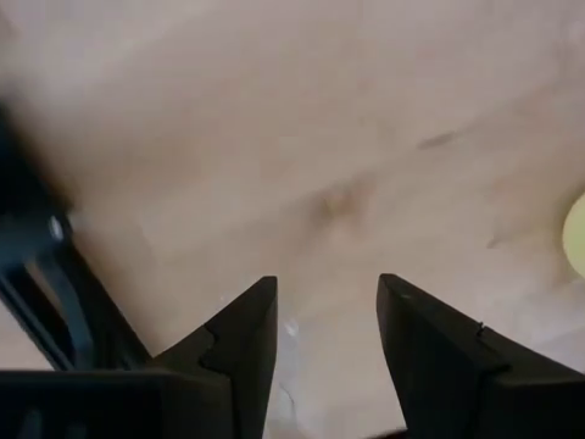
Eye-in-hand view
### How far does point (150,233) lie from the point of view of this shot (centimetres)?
30.9

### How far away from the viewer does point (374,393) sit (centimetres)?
35.2

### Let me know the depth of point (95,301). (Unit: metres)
0.315

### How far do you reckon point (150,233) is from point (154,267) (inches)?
1.2

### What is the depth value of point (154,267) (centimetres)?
31.9

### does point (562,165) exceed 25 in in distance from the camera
no

